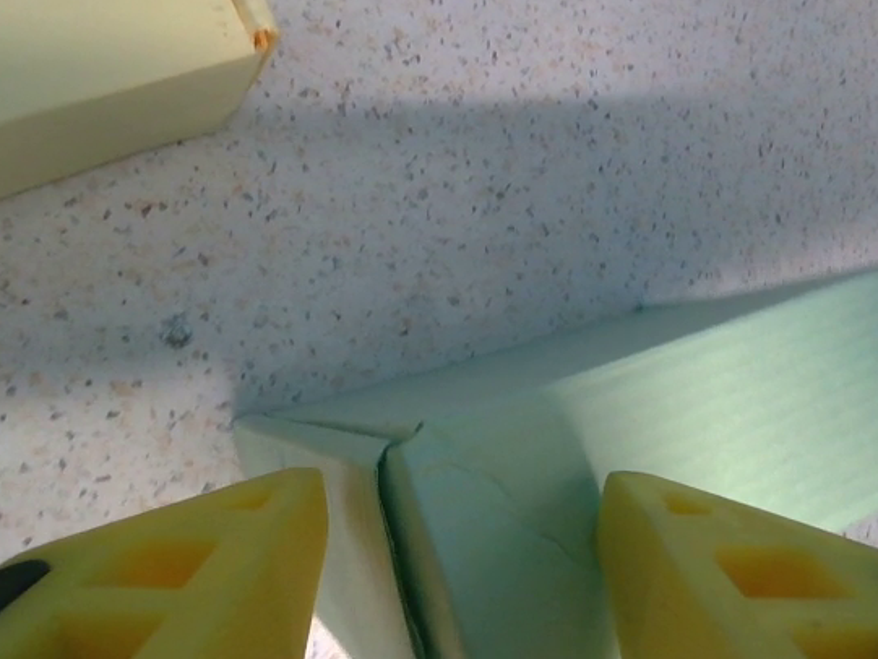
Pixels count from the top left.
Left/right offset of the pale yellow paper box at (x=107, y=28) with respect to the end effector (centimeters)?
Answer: left 7.2 cm
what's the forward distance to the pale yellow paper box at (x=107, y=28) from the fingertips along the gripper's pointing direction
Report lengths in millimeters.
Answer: approx. 64 mm
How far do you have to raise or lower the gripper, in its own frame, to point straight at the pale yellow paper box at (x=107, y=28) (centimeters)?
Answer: up 5.9 cm
